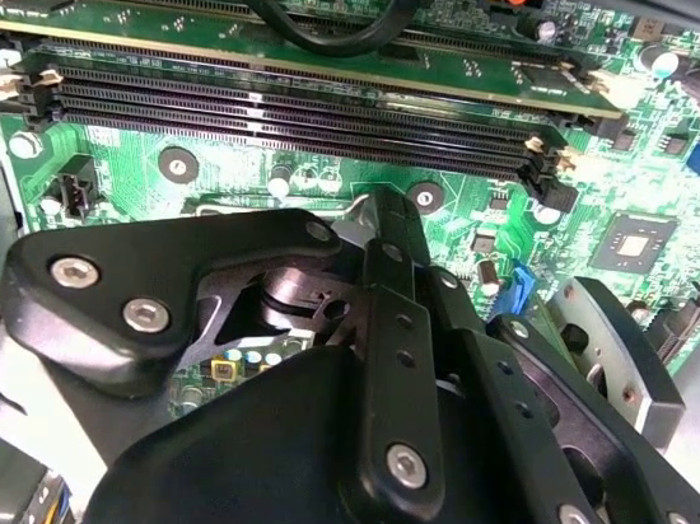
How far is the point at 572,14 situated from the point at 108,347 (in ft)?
0.42

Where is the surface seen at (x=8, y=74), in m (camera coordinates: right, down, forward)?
(-0.081, -0.045, 0.118)

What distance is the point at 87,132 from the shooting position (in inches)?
5.66

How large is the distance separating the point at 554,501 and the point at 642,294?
0.449ft

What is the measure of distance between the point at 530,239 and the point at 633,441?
0.269 ft

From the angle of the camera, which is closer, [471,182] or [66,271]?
[66,271]

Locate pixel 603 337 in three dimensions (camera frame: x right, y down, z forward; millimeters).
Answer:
(64, 19, 127)

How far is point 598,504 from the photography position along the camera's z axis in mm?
92

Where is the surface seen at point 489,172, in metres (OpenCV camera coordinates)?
(0.040, -0.026, 0.144)

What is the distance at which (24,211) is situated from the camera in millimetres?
158

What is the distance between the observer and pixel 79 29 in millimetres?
92

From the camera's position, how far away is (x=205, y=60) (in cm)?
12.5

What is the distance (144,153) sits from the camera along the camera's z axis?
148 mm

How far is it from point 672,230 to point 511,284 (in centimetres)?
5.3

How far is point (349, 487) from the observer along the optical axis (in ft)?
0.20

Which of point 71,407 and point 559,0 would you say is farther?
point 559,0

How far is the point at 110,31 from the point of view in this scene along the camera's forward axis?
9.4 centimetres

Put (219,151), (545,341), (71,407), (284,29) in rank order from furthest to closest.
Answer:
1. (219,151)
2. (545,341)
3. (284,29)
4. (71,407)

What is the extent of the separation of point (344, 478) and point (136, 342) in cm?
3.2

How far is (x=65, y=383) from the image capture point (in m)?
0.07

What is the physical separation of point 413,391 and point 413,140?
0.08 meters

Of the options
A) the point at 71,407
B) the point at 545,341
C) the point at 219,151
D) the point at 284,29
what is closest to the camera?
the point at 71,407

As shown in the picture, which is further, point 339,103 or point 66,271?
point 339,103
